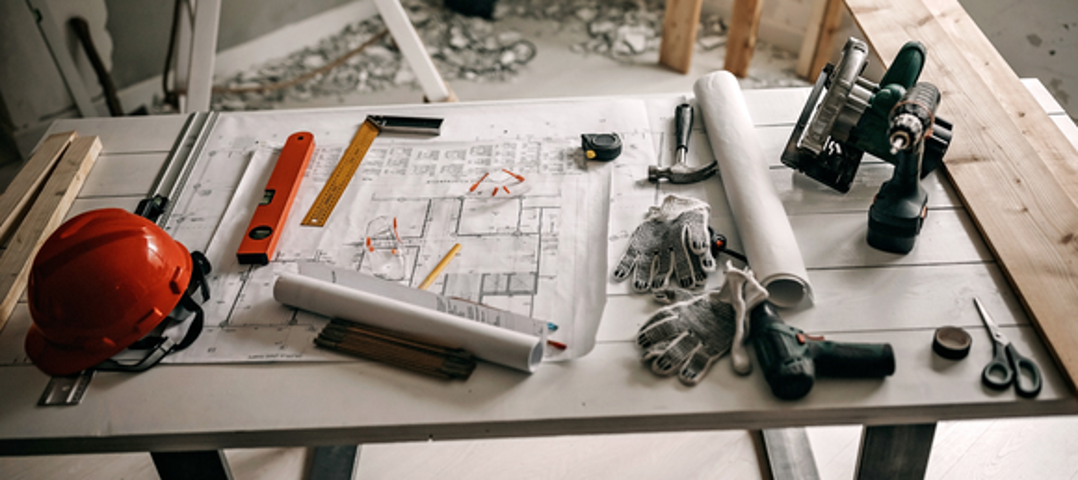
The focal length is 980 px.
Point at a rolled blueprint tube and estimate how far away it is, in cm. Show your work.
Pixel: (411, 320)
Endpoints: (274, 285), (541, 356)
Apparent span = sqrt((541 - 274)**2 + (356 - 285)**2) = 276 px
True span ~ 50.8 cm
Depth = focal length * true span / apparent span = 980 * 50.8 / 276 = 180.4 cm
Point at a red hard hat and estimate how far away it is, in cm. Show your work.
Pixel: (101, 289)
Endpoints: (30, 356), (162, 229)
Apparent span = sqrt((162 - 30)**2 + (356 - 229)**2) = 183 px
True span ~ 32.7 cm
Depth = focal length * true span / apparent span = 980 * 32.7 / 183 = 175.1 cm
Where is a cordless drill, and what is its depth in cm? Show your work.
Pixel: (906, 177)
Endpoints: (891, 252), (920, 82)
Apparent span = sqrt((920 - 891)**2 + (252 - 82)**2) = 172 px
True span ~ 32.6 cm
Depth = focal length * true span / apparent span = 980 * 32.6 / 172 = 185.7 cm
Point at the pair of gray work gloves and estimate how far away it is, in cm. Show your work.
Pixel: (688, 311)
Endpoints: (664, 200), (707, 371)
Apparent span = sqrt((707 - 664)**2 + (371 - 200)**2) = 176 px
True span ~ 32.3 cm
Depth = focal length * true span / apparent span = 980 * 32.3 / 176 = 179.9 cm
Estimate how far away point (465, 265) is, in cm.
196.2
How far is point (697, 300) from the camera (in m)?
1.81
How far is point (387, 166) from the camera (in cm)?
224.3
